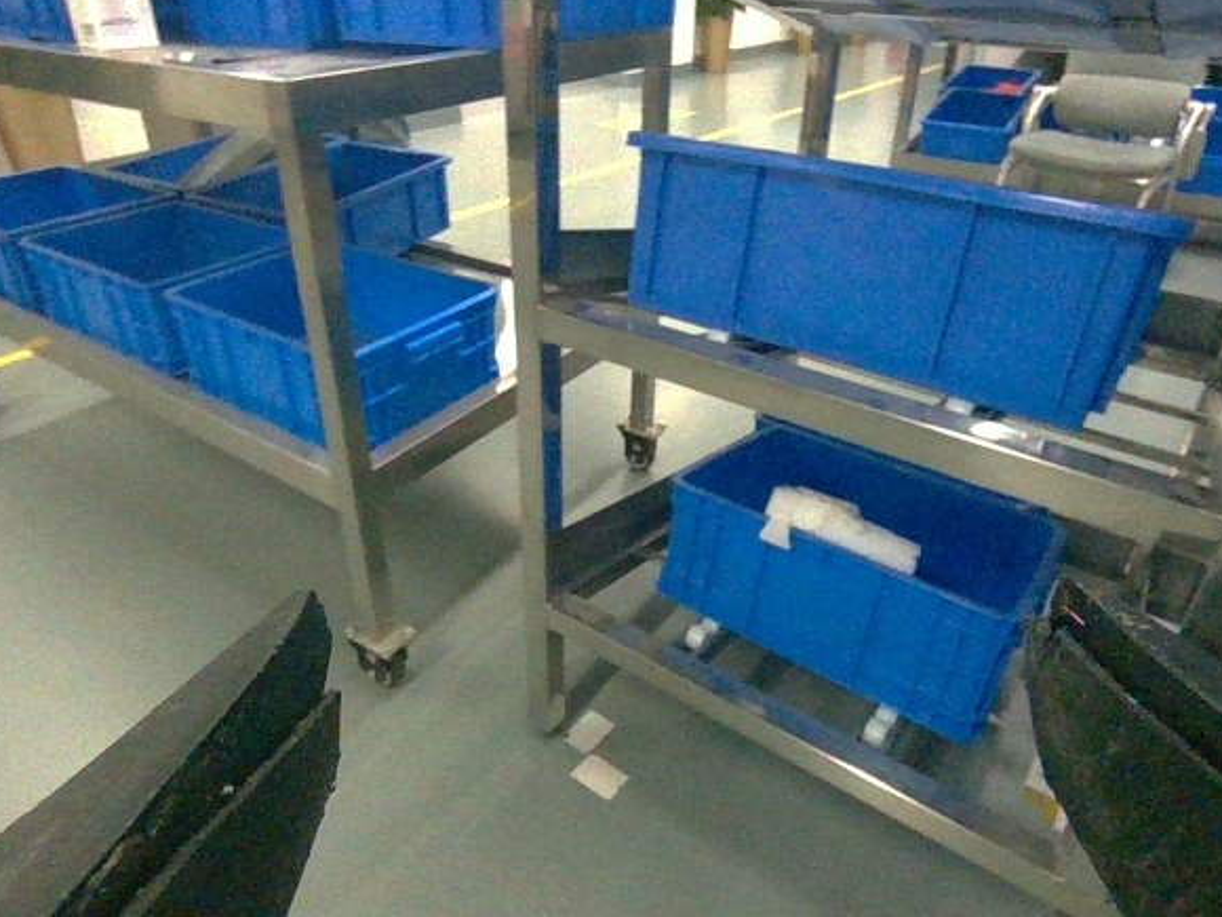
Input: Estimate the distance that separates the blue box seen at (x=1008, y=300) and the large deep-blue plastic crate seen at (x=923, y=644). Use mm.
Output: 418 mm
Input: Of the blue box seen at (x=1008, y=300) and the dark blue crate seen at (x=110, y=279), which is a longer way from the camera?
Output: the dark blue crate
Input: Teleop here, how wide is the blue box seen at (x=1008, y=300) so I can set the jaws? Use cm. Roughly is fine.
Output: 17 cm
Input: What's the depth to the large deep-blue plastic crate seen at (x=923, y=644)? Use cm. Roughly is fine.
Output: 93 cm
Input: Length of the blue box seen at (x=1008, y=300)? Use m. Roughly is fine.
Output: 0.46 m
